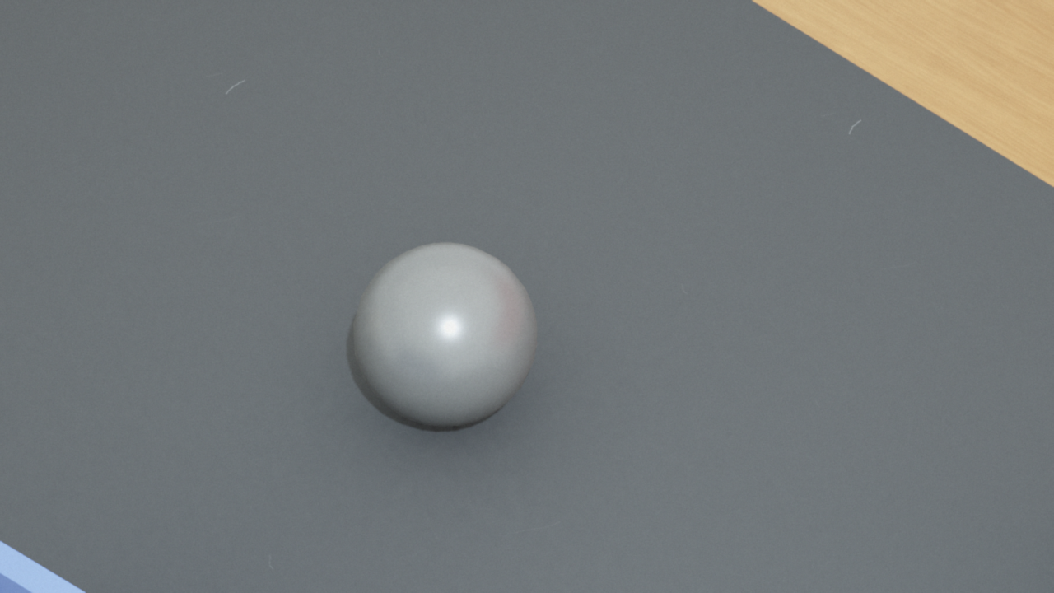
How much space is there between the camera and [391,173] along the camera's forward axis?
54.4 cm

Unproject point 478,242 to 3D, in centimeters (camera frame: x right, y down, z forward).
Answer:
(-1.7, -1.9, 52.1)

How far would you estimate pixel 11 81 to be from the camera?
574 mm

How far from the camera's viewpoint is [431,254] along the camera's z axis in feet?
1.436

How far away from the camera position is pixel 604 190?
54.2 cm

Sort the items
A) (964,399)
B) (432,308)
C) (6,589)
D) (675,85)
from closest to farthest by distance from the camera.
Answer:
1. (6,589)
2. (432,308)
3. (964,399)
4. (675,85)

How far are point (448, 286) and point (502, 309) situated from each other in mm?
18

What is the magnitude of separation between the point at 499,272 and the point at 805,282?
12.9 cm

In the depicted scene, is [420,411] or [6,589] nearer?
[6,589]

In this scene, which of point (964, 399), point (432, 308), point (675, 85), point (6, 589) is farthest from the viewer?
point (675, 85)

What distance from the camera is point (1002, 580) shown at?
1.411 ft

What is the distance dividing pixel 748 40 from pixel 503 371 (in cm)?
23.9

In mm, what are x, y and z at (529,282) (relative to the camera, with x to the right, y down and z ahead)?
(1, -5, 508)

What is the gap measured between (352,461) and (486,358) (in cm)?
5.9

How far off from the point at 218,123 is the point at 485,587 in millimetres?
231

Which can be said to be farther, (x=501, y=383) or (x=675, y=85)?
(x=675, y=85)

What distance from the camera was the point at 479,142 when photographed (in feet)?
1.832

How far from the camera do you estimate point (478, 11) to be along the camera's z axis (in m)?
0.616

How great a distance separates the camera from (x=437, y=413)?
1.429 ft

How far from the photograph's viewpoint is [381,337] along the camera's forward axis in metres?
0.429

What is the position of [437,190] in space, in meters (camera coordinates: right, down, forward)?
(-0.033, -0.039, 0.539)

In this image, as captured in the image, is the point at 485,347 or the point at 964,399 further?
the point at 964,399

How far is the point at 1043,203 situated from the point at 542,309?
0.647ft
